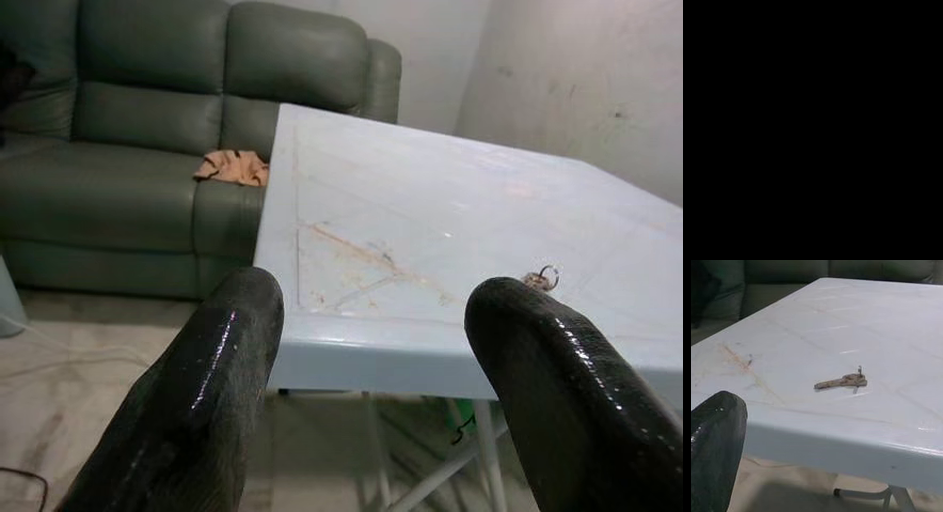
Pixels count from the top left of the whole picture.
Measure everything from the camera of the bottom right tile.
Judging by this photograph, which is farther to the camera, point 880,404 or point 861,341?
point 861,341

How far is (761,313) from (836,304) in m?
0.172

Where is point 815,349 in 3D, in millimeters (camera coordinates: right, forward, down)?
(-2, 469, -51)

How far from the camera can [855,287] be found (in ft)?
2.893

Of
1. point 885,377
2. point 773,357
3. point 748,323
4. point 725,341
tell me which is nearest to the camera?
point 885,377

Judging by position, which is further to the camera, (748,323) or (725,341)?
(748,323)

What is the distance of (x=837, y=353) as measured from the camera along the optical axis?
45.0 cm

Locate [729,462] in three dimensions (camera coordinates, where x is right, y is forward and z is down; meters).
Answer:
(-0.023, 0.088, 0.020)

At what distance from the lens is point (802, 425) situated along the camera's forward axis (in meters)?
0.293

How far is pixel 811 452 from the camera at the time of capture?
0.286 meters

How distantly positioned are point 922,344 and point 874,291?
0.415 meters

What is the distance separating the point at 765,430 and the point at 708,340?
0.876 ft

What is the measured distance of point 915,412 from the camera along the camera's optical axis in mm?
307

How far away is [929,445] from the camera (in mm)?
261

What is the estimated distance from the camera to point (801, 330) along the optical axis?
547 mm

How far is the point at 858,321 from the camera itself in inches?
23.40

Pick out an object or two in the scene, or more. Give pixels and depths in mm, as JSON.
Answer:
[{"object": "keys", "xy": [841, 380], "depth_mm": 364}]
